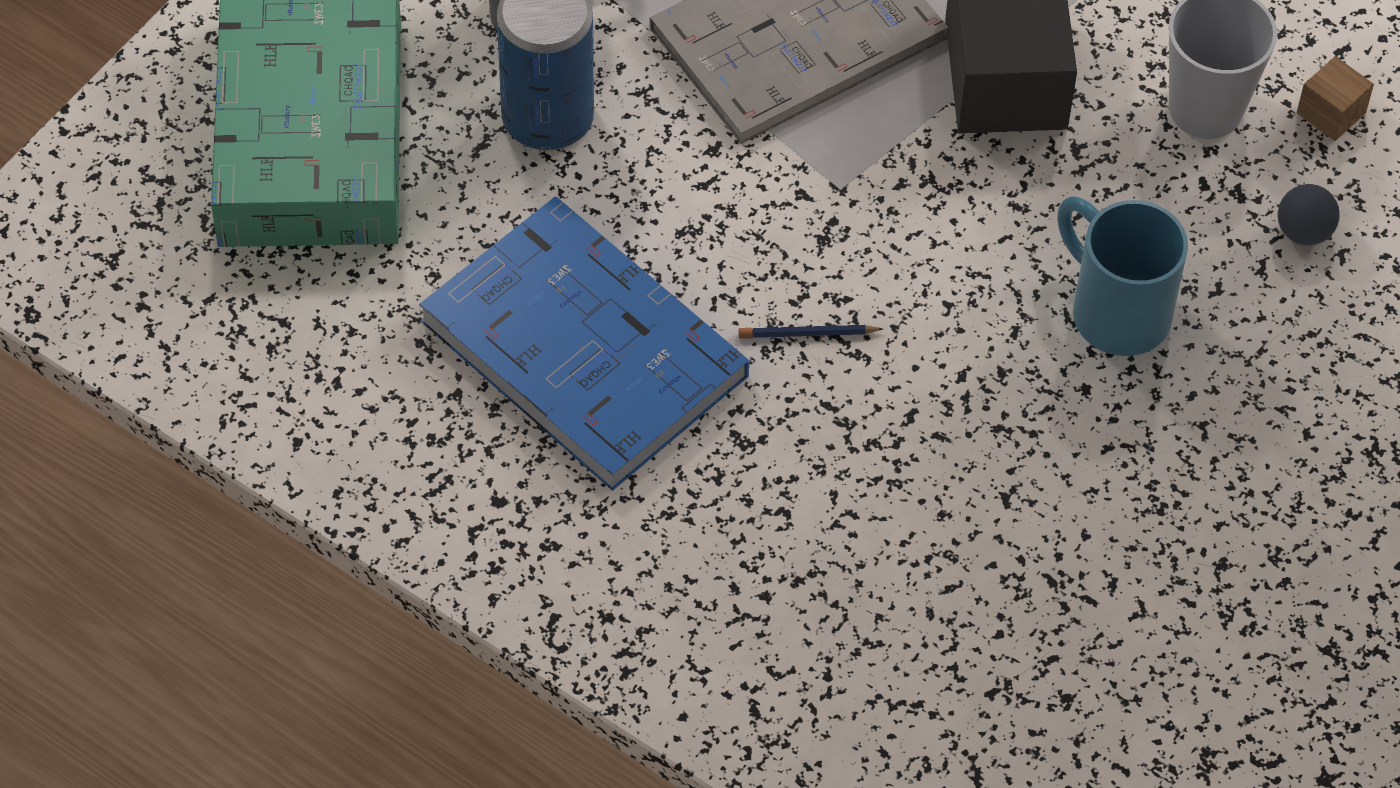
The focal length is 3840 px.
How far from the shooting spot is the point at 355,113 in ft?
8.757

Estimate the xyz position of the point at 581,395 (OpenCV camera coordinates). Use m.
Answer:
(-0.080, 0.001, 2.587)

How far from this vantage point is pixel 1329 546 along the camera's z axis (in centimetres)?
255.8

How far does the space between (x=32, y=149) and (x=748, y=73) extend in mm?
510

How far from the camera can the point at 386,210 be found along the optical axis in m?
2.640

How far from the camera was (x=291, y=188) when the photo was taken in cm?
263.5

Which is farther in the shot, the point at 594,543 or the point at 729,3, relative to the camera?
the point at 729,3

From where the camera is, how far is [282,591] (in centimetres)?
354.2

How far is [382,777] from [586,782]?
0.183 m

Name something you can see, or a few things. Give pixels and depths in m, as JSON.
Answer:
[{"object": "box", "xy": [307, 123], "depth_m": 2.664}, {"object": "pencil", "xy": [806, 331], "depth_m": 2.634}]

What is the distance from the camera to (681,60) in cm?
275.8

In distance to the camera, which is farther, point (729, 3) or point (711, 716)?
point (729, 3)

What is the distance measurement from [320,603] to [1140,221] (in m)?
1.171

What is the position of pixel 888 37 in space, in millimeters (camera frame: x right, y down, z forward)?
(136, -256, 2760)

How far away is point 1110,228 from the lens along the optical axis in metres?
2.615

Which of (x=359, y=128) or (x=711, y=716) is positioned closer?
(x=711, y=716)

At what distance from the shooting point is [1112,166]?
2.721 metres

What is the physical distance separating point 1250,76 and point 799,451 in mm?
414
